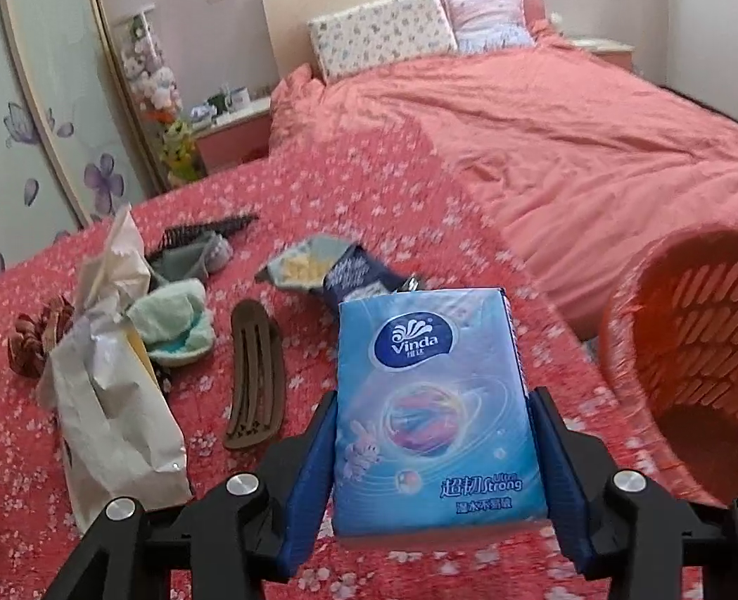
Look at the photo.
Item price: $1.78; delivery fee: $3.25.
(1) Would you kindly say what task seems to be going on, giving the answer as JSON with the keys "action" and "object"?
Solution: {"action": "gripping", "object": "tissue pack"}
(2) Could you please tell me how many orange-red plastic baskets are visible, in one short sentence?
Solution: There is one orange-red plastic basket.
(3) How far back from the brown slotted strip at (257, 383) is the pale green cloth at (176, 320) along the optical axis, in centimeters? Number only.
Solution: 3.9
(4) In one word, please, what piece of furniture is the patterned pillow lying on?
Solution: Bed
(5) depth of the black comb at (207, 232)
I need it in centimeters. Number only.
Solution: 35.2
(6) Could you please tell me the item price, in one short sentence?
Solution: The item price is $1.78.
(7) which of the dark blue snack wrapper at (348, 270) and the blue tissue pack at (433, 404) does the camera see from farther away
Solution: dark blue snack wrapper
